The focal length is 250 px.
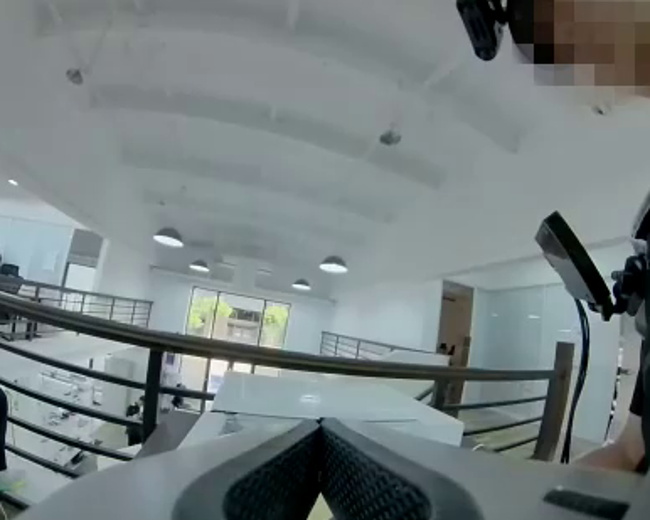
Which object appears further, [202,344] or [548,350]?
[548,350]

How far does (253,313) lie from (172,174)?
4.272 m

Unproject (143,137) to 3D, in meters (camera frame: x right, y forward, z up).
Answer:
(-3.013, 3.618, 2.159)

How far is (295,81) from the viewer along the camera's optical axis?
8.965 ft

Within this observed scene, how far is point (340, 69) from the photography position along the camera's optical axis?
2.365 m

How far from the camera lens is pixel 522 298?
13.456 feet

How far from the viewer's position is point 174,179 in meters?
4.615

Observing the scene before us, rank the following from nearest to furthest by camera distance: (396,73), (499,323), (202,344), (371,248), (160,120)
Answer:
(202,344), (396,73), (160,120), (499,323), (371,248)

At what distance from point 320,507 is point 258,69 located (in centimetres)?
357.2

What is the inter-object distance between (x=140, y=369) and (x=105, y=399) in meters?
1.154

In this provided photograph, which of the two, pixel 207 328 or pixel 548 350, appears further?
pixel 207 328

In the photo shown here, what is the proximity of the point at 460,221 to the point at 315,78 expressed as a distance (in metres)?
2.754

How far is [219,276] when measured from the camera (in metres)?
6.985

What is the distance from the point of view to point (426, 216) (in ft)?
14.291

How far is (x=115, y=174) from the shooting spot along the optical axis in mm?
3996

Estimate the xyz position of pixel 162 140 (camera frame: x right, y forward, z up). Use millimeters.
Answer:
(-2712, 3747, 2092)

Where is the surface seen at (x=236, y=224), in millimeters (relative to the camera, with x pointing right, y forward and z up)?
(-2165, 6100, 898)

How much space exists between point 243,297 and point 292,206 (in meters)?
3.244

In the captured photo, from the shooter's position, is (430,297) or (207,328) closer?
(430,297)

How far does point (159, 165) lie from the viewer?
4198mm

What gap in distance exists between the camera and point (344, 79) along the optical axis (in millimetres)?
2629

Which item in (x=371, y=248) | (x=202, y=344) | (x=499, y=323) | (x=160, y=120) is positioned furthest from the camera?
(x=371, y=248)

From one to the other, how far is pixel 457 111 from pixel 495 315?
3953mm
